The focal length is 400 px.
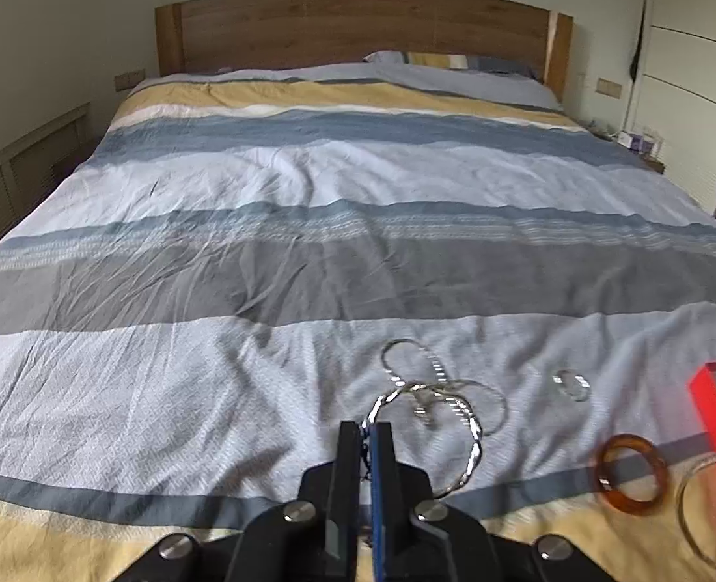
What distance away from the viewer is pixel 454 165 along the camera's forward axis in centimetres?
74.0

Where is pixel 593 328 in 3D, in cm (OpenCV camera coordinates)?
(25.7, 3.6, 38.3)

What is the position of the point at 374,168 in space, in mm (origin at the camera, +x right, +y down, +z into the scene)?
(30, -226, 713)

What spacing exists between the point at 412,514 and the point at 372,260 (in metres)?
0.39

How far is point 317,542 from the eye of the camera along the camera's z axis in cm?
7.0

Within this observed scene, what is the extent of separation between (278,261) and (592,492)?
39.7 cm

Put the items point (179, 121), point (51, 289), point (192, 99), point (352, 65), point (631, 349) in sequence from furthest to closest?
point (352, 65)
point (192, 99)
point (179, 121)
point (51, 289)
point (631, 349)

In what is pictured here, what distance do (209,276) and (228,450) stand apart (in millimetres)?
229

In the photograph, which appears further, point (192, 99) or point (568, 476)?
point (192, 99)

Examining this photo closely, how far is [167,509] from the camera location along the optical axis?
219mm

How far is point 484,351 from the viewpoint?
0.35 metres

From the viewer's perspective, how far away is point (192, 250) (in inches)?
18.87

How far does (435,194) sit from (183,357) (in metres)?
0.46

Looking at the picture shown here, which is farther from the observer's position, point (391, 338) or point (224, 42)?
point (224, 42)

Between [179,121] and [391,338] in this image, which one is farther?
[179,121]

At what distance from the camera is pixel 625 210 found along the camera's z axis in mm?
636

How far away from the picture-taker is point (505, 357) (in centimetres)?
34.7

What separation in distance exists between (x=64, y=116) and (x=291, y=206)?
1.61 meters

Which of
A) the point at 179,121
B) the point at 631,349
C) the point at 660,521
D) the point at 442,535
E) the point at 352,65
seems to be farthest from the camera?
the point at 352,65

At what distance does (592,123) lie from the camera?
5.711 ft

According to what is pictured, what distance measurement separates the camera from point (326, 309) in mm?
392

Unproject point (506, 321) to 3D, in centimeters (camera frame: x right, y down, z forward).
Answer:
(15.0, 3.0, 38.5)

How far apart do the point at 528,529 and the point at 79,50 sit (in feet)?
7.44
